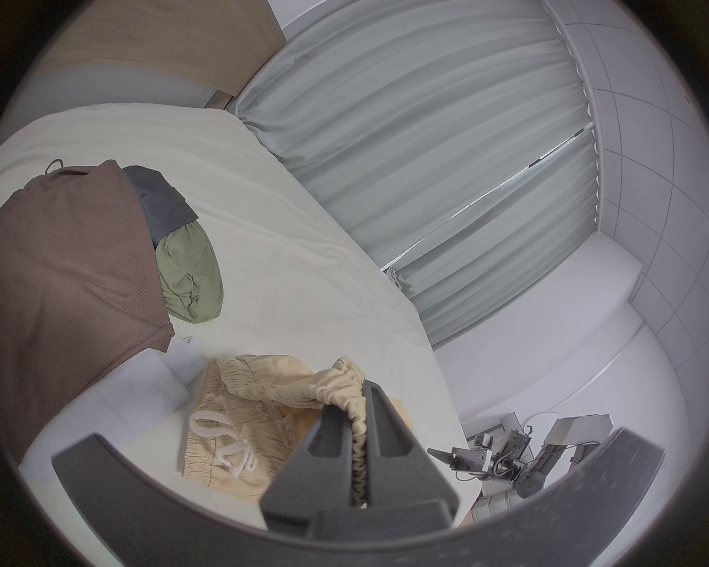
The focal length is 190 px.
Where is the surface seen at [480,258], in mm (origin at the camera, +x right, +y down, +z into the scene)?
(1082, -212, 1445)

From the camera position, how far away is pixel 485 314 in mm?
1844

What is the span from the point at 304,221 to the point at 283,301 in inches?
16.86

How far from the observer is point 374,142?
2.967 feet

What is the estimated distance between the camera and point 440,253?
53.47 inches

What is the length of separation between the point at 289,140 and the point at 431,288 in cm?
153.0

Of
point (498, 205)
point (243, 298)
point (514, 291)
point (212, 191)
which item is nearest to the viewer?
point (243, 298)

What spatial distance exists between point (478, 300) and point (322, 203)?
1669 mm

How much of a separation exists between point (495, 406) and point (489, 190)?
2.20 m

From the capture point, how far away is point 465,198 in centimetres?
111.6

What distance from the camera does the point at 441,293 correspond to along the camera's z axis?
65.34 inches

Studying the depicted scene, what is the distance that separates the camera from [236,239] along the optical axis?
1.144 feet

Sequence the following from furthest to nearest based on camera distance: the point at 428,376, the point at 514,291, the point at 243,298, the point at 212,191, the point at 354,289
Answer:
the point at 514,291, the point at 428,376, the point at 354,289, the point at 212,191, the point at 243,298

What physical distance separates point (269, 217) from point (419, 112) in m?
1.01

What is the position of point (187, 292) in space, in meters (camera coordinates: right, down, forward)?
(-0.210, 0.011, 0.194)

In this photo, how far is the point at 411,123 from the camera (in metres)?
0.83

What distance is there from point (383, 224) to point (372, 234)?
0.10m

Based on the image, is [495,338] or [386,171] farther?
[495,338]

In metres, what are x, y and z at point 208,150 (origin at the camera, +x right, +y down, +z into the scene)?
(-0.417, -0.381, 0.393)

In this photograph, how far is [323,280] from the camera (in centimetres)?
56.3

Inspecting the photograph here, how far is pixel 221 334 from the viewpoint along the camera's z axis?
0.747ft

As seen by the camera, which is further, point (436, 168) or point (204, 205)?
point (436, 168)

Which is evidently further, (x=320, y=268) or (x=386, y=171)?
(x=386, y=171)
